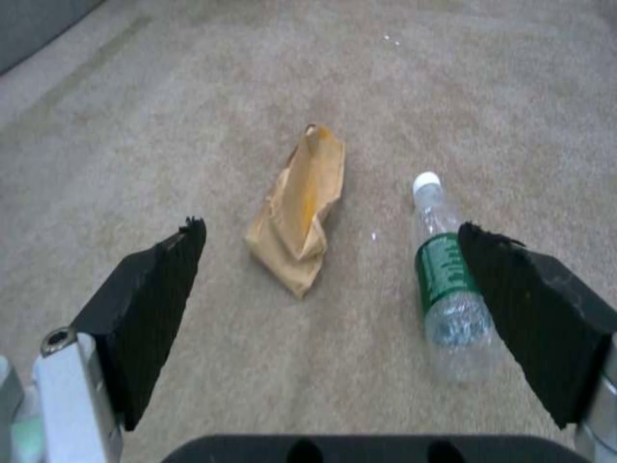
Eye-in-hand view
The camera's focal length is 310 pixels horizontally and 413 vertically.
Depth comparison between point (285,208) and point (464,52): which is farther? Answer: point (464,52)
Is the separation between point (522,357) and the camera under 4 centimeters? (yes/no) Answer: No.
From the camera's point of view, which is nearer: point (11,295) or point (572,286)? Answer: point (572,286)
I want to know how far point (200,424) is from point (522,357). Give it in cm. Roughly is fine. Leave out the unit. Answer: 24
